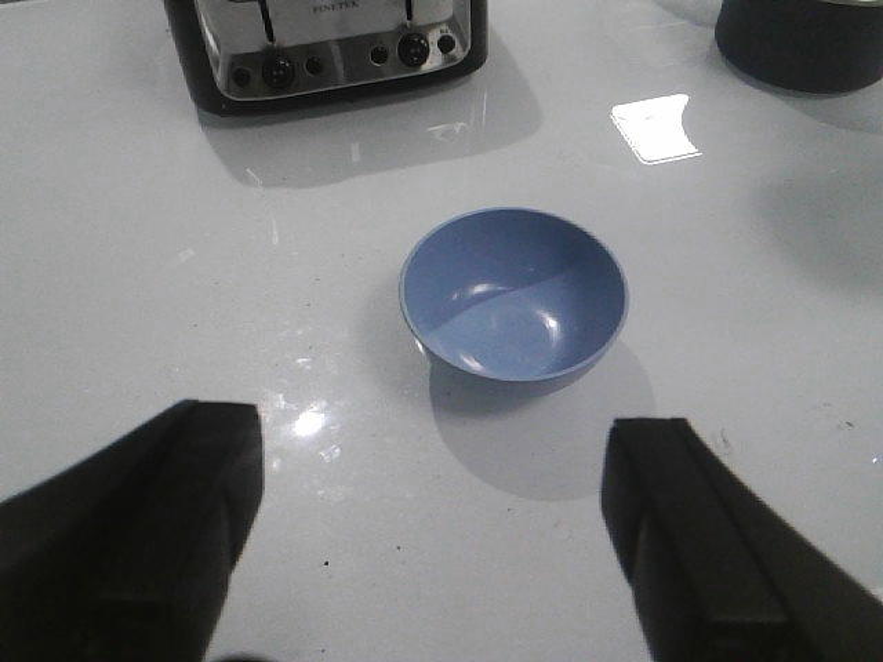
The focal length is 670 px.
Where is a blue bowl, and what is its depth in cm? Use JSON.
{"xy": [513, 297], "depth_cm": 45.6}
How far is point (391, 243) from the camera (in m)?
0.50
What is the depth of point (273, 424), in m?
0.40
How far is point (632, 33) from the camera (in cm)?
66.9
